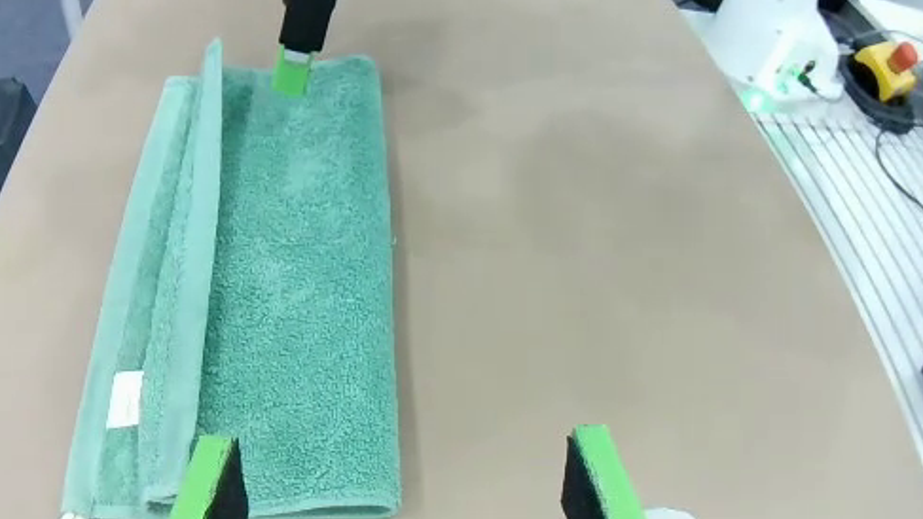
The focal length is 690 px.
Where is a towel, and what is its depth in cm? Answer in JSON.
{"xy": [247, 315], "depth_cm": 38.1}
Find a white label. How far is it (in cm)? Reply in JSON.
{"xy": [126, 391], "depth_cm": 34.7}
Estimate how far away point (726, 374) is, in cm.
37.2
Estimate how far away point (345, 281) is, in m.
0.399
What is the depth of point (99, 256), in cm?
40.6
